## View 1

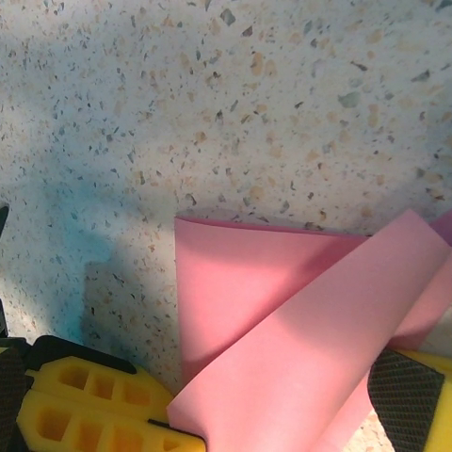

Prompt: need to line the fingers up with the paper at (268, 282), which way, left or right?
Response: right

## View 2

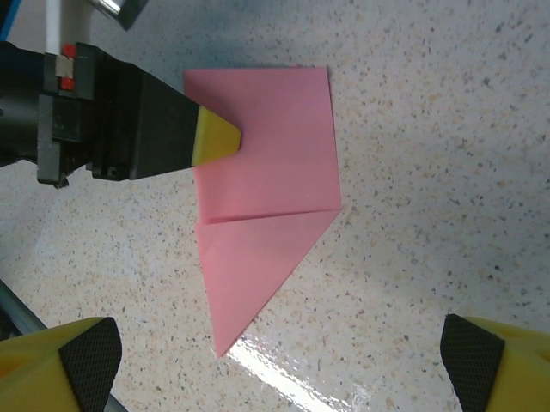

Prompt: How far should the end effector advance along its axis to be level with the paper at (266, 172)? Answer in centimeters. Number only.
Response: 15.2

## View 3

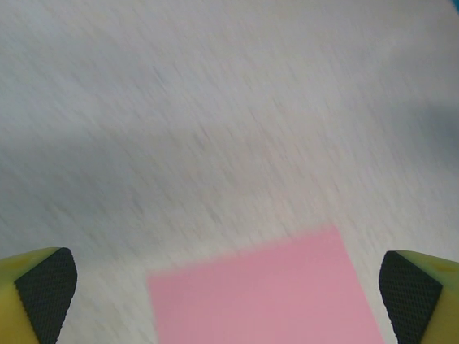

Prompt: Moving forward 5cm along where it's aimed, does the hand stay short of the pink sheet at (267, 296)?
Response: yes

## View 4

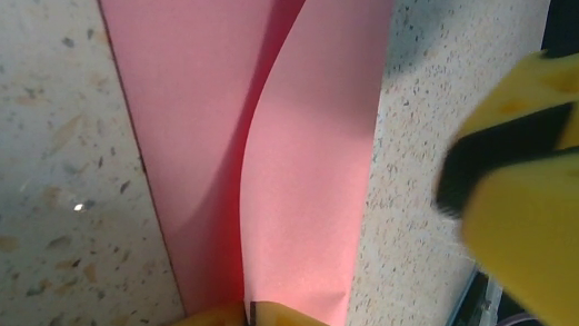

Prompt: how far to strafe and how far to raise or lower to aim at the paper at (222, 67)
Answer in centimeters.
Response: 0.5 to the left, then 5.4 up

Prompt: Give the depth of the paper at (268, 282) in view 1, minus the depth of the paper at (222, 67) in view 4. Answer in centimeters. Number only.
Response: 2.7

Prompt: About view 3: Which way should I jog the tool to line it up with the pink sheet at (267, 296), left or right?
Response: right

